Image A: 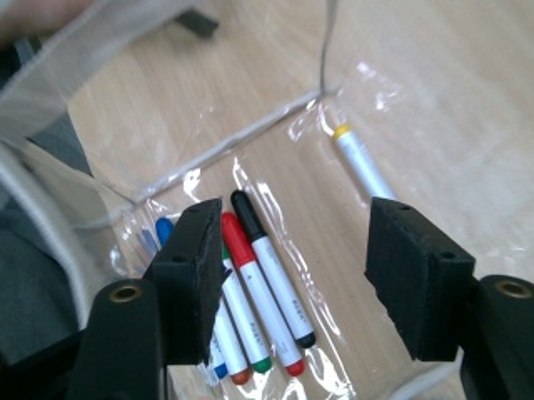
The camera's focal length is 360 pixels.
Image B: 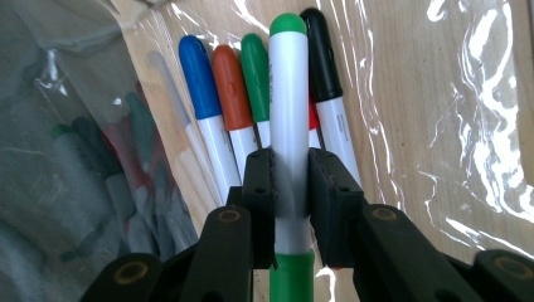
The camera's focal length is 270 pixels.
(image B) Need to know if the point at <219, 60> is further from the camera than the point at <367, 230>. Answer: yes
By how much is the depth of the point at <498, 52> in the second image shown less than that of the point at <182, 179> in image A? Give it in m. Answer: 0.187 m
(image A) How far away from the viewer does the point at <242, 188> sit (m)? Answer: 0.312 m
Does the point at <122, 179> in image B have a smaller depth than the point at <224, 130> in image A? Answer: yes
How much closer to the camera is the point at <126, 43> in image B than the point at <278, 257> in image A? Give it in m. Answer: 0.115 m
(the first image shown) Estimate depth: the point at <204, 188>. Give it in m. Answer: 0.316 m
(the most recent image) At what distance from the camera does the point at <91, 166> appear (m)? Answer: 0.190 m
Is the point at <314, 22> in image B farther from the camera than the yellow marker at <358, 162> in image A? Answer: no
